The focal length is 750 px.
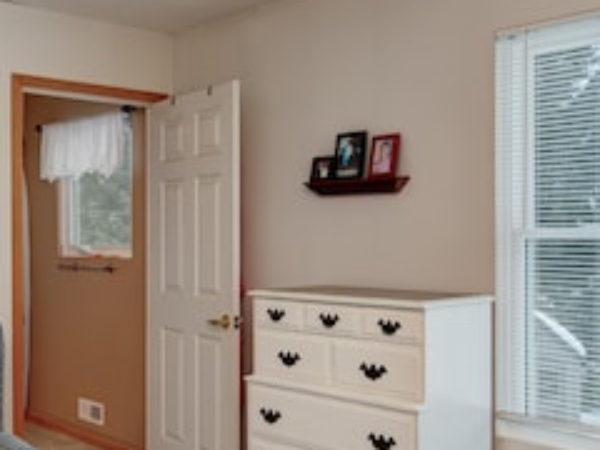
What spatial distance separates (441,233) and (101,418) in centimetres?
282

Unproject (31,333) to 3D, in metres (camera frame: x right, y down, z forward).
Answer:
(-2.07, 0.83, 5.48)

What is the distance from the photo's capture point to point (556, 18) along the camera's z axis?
290cm

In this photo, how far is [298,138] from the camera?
3738 millimetres

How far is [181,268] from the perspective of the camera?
3.98m

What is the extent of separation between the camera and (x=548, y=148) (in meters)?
2.96

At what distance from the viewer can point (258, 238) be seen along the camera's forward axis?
392 cm

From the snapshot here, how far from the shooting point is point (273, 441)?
10.0 ft

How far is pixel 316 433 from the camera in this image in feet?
9.53

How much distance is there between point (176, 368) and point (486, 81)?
2.16 m

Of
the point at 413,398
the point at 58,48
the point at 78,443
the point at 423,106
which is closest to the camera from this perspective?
the point at 413,398

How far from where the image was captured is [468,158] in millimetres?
3124

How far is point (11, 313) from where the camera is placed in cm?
360

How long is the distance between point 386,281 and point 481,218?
52 centimetres

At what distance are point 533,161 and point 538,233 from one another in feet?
0.90

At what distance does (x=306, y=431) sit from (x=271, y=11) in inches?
83.3

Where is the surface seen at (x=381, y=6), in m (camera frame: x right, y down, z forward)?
(0.33, -0.95, 3.41)

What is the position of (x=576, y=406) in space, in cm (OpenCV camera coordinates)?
(98, 66, 287)

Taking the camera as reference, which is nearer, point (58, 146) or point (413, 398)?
point (413, 398)

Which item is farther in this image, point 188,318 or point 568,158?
point 188,318

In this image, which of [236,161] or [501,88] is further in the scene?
[236,161]

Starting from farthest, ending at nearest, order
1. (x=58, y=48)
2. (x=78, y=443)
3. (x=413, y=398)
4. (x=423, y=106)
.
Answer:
(x=78, y=443) → (x=58, y=48) → (x=423, y=106) → (x=413, y=398)

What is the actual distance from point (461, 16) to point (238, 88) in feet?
3.67
